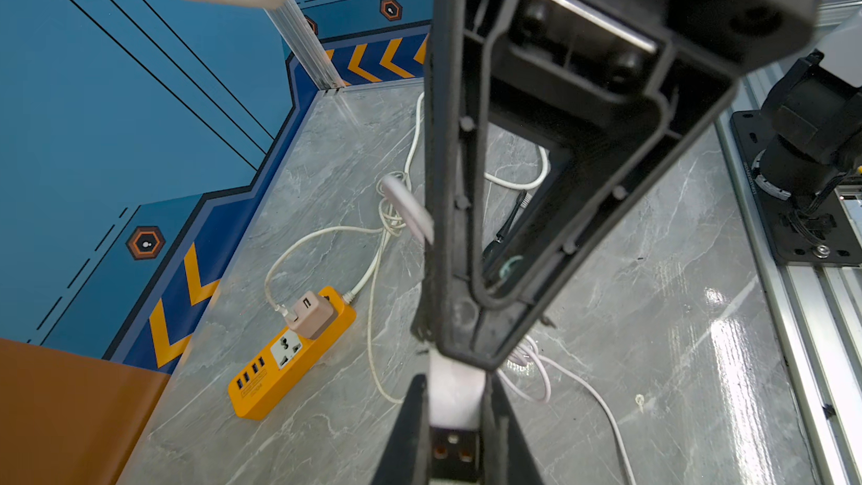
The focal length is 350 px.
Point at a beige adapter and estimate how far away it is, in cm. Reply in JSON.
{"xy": [313, 314], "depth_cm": 39.8}
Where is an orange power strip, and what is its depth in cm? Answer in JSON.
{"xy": [287, 356], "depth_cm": 42.2}
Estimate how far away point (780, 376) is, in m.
0.319
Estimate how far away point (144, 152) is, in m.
0.486
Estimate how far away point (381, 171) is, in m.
0.593
